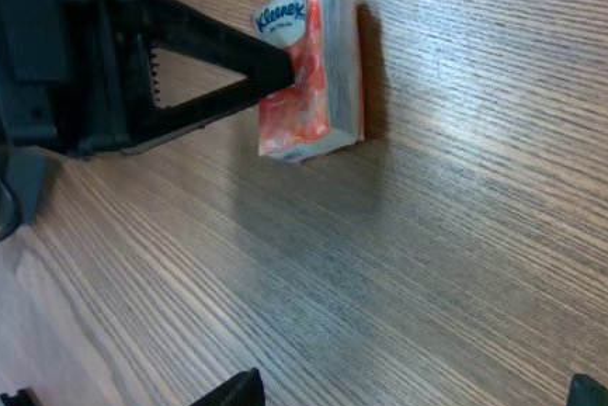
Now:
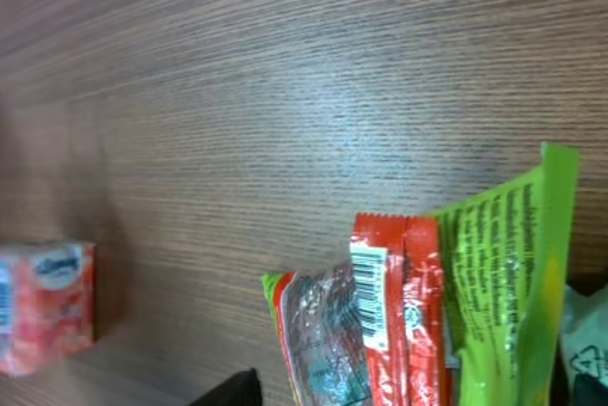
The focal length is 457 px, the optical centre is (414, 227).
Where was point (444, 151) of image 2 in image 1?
out of view
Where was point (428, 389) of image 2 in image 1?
out of view
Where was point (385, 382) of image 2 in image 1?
out of view
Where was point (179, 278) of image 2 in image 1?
[464, 183]
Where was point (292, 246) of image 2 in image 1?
out of view
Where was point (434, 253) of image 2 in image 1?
out of view
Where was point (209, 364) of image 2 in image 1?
[471, 308]
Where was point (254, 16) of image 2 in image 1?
out of view
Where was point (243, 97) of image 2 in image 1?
out of view
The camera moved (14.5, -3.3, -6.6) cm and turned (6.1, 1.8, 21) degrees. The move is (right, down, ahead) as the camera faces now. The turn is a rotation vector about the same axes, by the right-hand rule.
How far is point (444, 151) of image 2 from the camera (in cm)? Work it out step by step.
Same point in image 1: out of view, so can't triangulate
Depth ≈ 17.5 cm
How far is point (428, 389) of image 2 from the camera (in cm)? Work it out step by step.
Same point in image 1: out of view, so can't triangulate
Depth ≈ 13.7 cm
